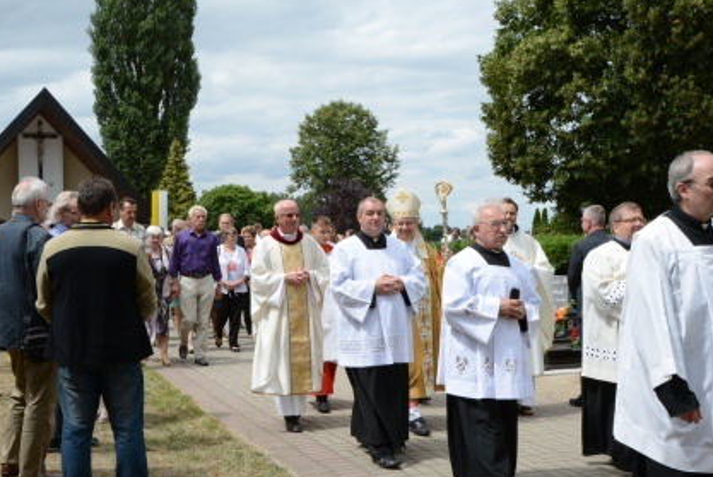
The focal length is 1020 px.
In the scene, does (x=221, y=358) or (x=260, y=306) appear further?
(x=221, y=358)

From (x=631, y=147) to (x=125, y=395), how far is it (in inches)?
999

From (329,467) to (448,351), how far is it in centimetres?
152

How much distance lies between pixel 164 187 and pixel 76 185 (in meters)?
34.5

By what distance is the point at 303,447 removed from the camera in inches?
349

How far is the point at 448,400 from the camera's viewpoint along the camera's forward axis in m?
7.35

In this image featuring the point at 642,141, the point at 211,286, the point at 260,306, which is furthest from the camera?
the point at 642,141

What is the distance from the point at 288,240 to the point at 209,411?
2.04m

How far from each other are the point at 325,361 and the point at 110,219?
203 inches

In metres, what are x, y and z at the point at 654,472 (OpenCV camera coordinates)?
(1.51, 1.19, 5.21)

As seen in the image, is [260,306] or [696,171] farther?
[260,306]

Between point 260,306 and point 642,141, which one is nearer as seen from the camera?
point 260,306

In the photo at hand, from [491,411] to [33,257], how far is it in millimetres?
3379

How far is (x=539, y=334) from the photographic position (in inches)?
422

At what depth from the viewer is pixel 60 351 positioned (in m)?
6.17

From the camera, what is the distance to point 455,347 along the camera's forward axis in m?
7.27

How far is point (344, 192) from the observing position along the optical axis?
21.1 m

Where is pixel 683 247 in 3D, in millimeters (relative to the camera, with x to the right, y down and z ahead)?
(1662, 46, 5285)

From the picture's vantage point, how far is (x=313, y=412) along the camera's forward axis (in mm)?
10765

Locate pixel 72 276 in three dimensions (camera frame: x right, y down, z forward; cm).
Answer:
(-171, 23, 613)

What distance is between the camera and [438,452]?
8625mm

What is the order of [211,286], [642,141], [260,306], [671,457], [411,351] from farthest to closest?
1. [642,141]
2. [211,286]
3. [260,306]
4. [411,351]
5. [671,457]

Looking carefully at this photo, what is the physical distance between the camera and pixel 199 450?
8.60 metres
